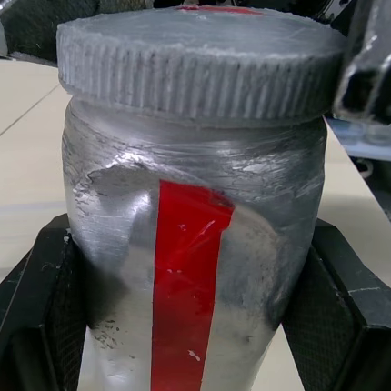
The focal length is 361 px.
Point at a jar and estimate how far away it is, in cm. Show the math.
Position in the image: (194, 270)
Edge pixels: (67, 207), (317, 207)
Apparent size = 317 - 67 = 250 px
True size ~ 4.6 cm
Distance = focal length * true size / apparent size = 361 * 4.6 / 250 = 6.6 cm
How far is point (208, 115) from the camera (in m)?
0.052
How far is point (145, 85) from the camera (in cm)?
5.2
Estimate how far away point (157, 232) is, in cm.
6.0
